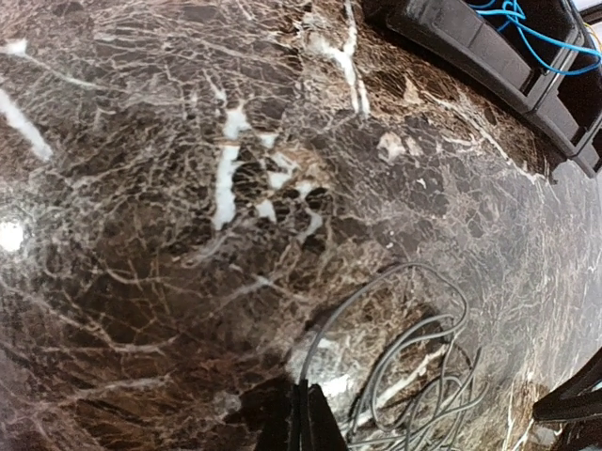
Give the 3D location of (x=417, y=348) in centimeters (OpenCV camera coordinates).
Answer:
(5.4, 5.3, 12.7)

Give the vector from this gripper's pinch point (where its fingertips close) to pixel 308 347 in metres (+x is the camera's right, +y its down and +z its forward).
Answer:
(0.003, -0.014, 0.010)

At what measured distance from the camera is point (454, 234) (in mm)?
145

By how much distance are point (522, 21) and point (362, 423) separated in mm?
234

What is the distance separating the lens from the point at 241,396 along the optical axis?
90mm

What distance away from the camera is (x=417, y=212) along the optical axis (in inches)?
5.19

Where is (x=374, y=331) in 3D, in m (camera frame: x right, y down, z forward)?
(0.031, 0.040, 0.116)

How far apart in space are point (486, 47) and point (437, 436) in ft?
0.639

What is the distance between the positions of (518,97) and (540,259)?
13.6 centimetres

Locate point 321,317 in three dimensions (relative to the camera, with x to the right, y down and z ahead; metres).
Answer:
(0.009, 0.030, 0.106)

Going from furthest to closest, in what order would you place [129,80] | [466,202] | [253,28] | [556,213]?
[556,213], [466,202], [253,28], [129,80]

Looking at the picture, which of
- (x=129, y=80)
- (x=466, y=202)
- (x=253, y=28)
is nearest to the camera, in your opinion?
(x=129, y=80)

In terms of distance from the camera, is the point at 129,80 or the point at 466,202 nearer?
the point at 129,80

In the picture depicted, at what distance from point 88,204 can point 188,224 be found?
0.096 ft

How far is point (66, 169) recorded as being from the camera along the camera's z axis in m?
0.072

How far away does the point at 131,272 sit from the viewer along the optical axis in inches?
3.12

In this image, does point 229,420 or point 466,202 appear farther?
point 466,202

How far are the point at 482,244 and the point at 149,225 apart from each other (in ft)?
0.532

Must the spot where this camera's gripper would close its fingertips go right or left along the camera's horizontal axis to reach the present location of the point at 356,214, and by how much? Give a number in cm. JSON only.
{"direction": "right", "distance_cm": 2.0}

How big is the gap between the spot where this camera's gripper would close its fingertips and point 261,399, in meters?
0.012

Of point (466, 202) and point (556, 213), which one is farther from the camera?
point (556, 213)

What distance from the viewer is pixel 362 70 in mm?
125

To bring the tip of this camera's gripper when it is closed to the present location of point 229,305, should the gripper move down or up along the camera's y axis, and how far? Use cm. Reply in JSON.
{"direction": "up", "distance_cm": 3.1}

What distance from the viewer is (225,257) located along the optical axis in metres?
0.092

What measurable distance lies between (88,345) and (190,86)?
0.081m

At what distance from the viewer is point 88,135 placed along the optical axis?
76mm

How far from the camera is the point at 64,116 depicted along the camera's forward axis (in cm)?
7.2
